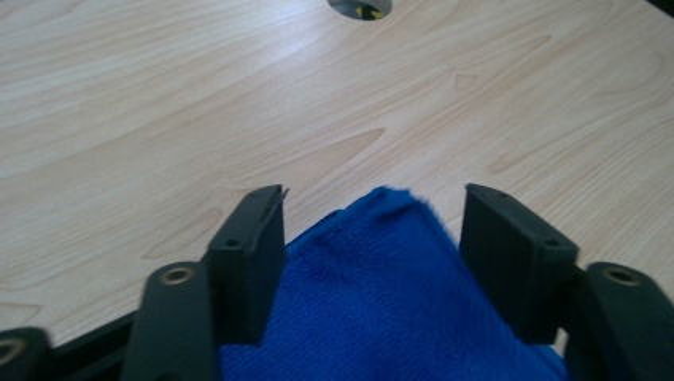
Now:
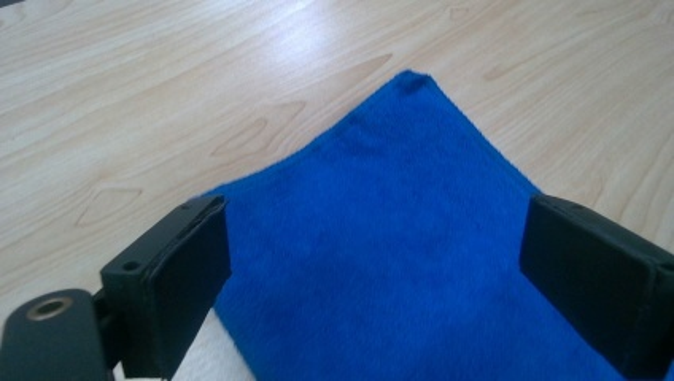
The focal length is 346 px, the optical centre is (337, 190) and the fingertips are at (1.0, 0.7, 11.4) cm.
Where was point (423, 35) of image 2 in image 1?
[423, 107]
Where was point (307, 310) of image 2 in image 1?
out of view
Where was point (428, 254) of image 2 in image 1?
out of view
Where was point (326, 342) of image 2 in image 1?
out of view
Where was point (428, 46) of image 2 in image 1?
[427, 122]
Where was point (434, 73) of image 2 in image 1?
[430, 164]
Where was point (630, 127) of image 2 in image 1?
[647, 249]
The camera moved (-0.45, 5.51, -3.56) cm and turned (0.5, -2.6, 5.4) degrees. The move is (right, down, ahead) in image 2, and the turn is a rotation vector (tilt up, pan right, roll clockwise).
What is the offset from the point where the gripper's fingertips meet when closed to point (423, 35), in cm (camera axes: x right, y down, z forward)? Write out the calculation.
In image 1: (423, 107)
Lens distortion: small
Corrected for the turn = (423, 107) rotated by (-0.5, 2.6, -5.4) degrees = (431, 101)
Parallax in y = 101 - 35 = 66 px
Pixels from centre = 101 - 190 = -89 px
Depth = (focal length * move down - pixels from centre * move ahead) / parallax = (346 * 5.51 - (-89) * (-3.56)) / 66 = (1906.46 - 316.84) / 66 = 1589.62 / 66 = 24.1 cm
Right of the camera = (x - centre x) * depth / focal length = (423 - 337) * 24.1 / 346 = 6.0 cm
Down from the camera = (y - centre y) * depth / focal length = (35 - 190) * 24.1 / 346 = -10.8 cm
Offset = (right, down, depth) - fingertips = (6.0, -10.8, 24.1) - (1.0, 0.7, 11.4) = (5.0, -11.5, 12.7) cm
If I closed now, would that point be between the fingertips? no
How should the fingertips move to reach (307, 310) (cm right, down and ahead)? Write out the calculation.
In image 1: out of view, so can't triangulate
Estimated depth: about 14.4 cm
Right of the camera = (x - centre x) * depth / focal length = (307 - 337) * 14.4 / 346 = -1.2 cm
Down from the camera = (y - centre y) * depth / focal length = (310 - 190) * 14.4 / 346 = 5.0 cm
Offset = (right, down, depth) - fingertips = (-1.2, 5.0, 14.4) - (1.0, 0.7, 11.4) = (-2.2, 4.3, 3.0) cm
If I closed now, would that point be between the fingertips? no
